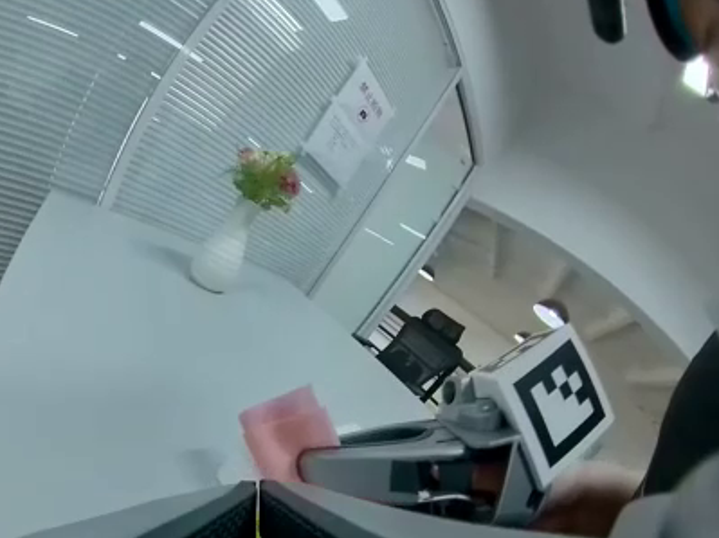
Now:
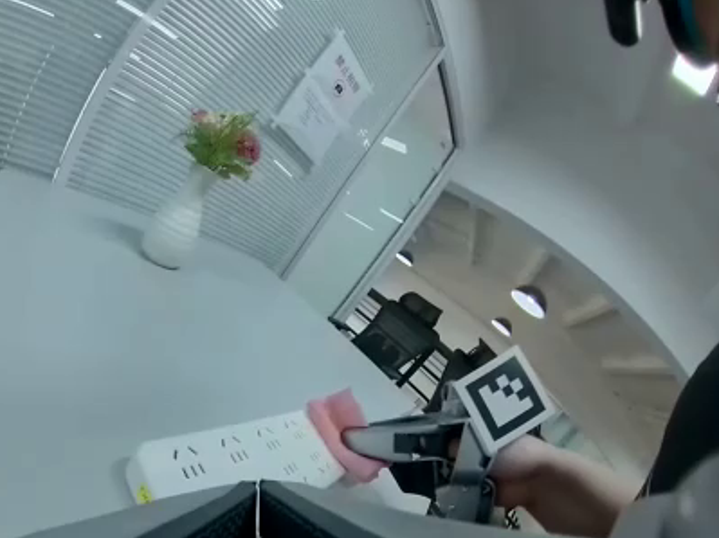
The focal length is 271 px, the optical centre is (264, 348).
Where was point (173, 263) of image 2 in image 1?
[218, 287]
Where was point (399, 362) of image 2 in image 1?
[422, 379]
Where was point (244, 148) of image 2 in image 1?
[286, 184]
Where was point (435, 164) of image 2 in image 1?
[455, 181]
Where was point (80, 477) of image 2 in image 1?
[182, 478]
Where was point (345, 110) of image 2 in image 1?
[369, 135]
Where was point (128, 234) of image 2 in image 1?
[177, 260]
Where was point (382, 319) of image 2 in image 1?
[405, 335]
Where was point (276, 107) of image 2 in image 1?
[305, 134]
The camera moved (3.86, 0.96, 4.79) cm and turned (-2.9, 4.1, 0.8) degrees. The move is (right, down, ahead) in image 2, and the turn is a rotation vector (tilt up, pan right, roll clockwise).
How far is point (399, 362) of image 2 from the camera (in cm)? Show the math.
Same point in image 1: (422, 379)
Lens distortion: too large to triangulate
Depth ≈ 193.5 cm
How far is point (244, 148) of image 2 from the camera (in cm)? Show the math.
Same point in image 1: (286, 184)
Lens distortion: too large to triangulate
Depth ≈ 41.5 cm
